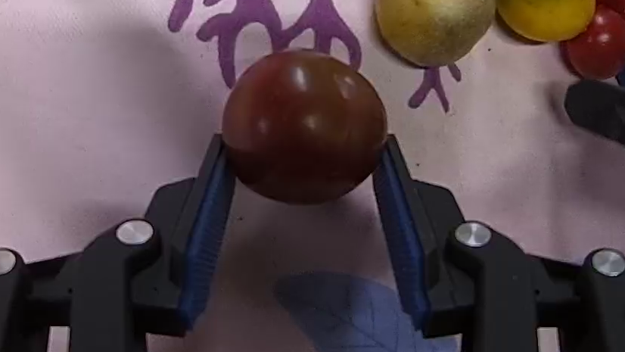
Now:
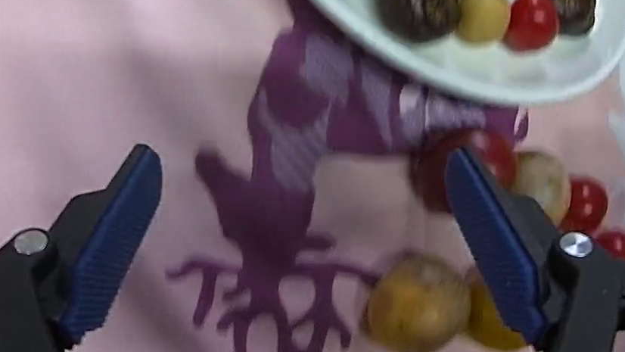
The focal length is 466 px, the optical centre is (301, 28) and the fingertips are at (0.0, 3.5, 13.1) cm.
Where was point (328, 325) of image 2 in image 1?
[330, 34]
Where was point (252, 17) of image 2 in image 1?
out of view
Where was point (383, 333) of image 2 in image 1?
[397, 21]
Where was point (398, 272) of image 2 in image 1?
out of view
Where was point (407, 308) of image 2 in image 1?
out of view
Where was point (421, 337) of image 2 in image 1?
[444, 17]
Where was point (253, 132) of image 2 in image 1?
out of view
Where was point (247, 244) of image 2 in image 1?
out of view
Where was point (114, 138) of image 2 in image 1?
out of view
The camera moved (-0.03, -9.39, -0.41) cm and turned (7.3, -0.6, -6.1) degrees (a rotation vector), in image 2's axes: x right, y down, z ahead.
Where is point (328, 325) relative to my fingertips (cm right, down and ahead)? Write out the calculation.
Same point in image 1: (330, 34)
Lens distortion: too large to triangulate
Depth by eye ≈ 15.5 cm
Right of the camera ≈ 1.0 cm
Down from the camera ≈ 11.6 cm
Offset = (right, down, depth) - fingertips = (1.0, 11.6, 15.5) - (0.0, 3.5, 13.1) = (1.0, 8.1, 2.4) cm
Is that point where the fingertips would close? no
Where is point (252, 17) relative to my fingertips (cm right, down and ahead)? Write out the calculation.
Same point in image 1: out of view, so can't triangulate
Depth by eye ≈ 20.0 cm
Right of the camera = (x - centre x) · depth / focal length = (252 - 301) · 20.0 / 466 = -2.1 cm
Down from the camera = (y - centre y) · depth / focal length = (17 - 28) · 20.0 / 466 = -0.5 cm
Offset = (right, down, depth) - fingertips = (-2.1, -0.5, 20.0) - (0.0, 3.5, 13.1) = (-2.1, -4.0, 6.9) cm
Is that point where the fingertips would close? no
